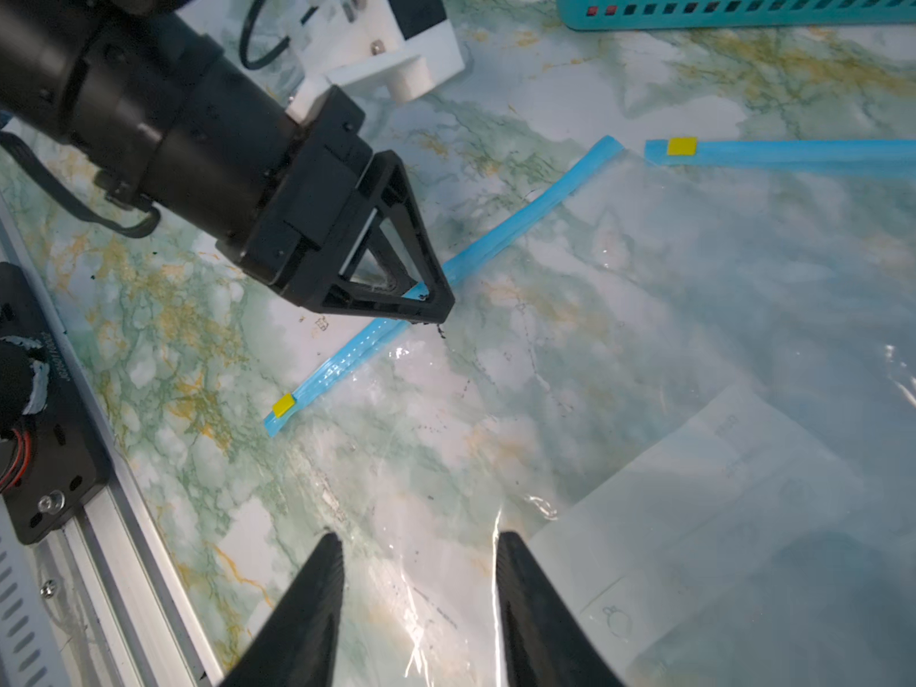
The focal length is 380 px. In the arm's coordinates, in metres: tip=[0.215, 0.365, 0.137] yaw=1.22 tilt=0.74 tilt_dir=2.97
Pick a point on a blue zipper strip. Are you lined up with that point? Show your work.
Blue zipper strip: pixel (377, 335)
Going straight down, the gripper lands at: (446, 495)
Gap right in the image: about -0.041 m
Gap up in the image: about 0.086 m
Image right, in the arm's axes = (cos(yaw), sin(yaw)) = (cos(1.22), sin(1.22)) = (0.344, 0.939)
Image up, in the arm's axes = (-sin(yaw), cos(yaw)) = (-0.939, 0.344)
Move = gap right * image right + gap up * image up = -0.041 * (0.344, 0.939) + 0.086 * (-0.939, 0.344) = (-0.095, -0.009) m
Target = tip + move = (0.215, 0.365) + (-0.095, -0.009) = (0.120, 0.356) m
Length of the move = sqrt((-0.095)^2 + (-0.009)^2) = 0.095 m
Lined up (within 0.02 m)? 0.095 >= 0.02, so no
